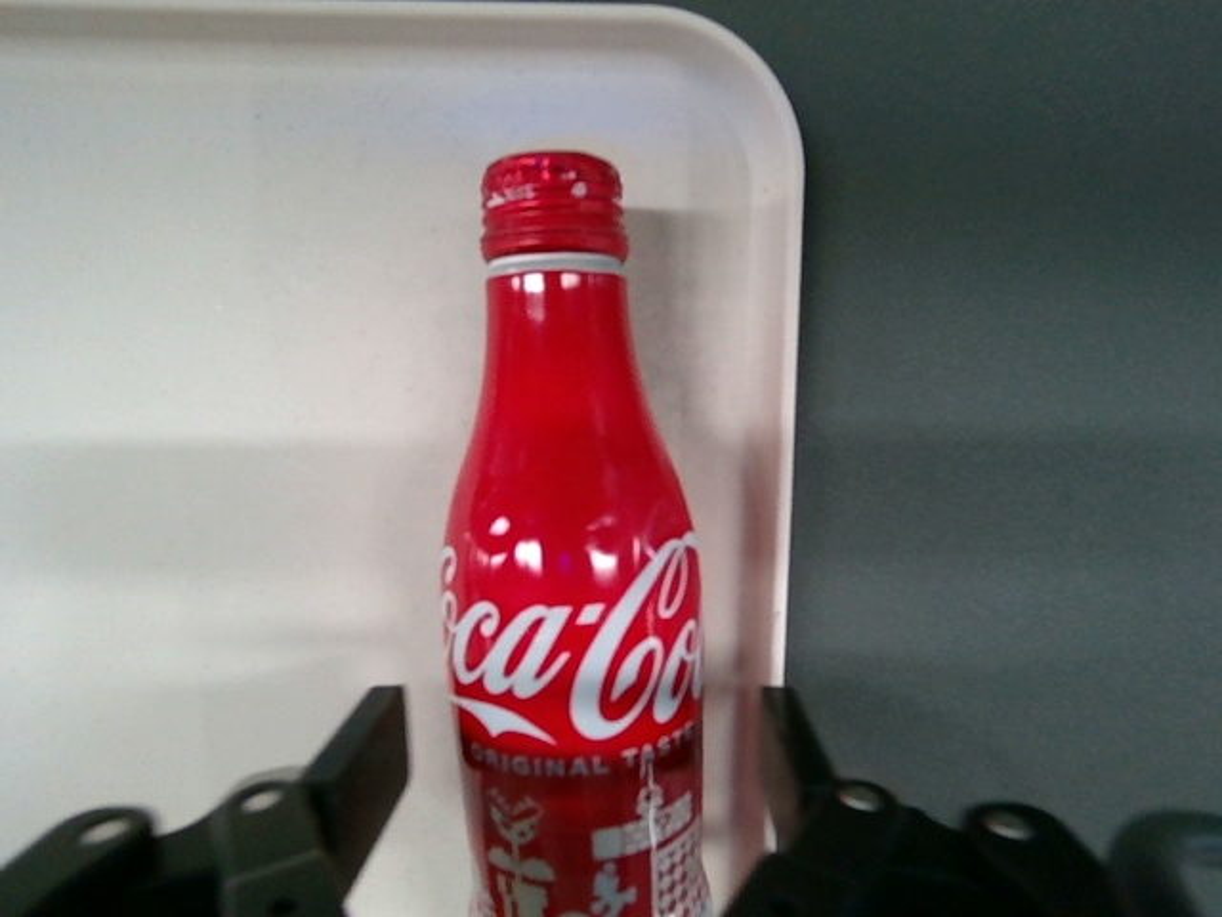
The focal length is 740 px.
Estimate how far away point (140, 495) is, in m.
0.177
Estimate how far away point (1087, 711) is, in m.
0.185
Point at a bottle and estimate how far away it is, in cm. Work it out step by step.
Position in the image: (573, 554)
Edge pixels: (446, 537), (692, 532)
Size in pixels = √((692 - 446)² + (537 - 532)²) = 246 px
Actual size ≈ 4.6 cm
Depth = focal length × actual size / size in pixels = 740 × 4.6 / 246 = 13.8 cm
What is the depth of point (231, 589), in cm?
17.9
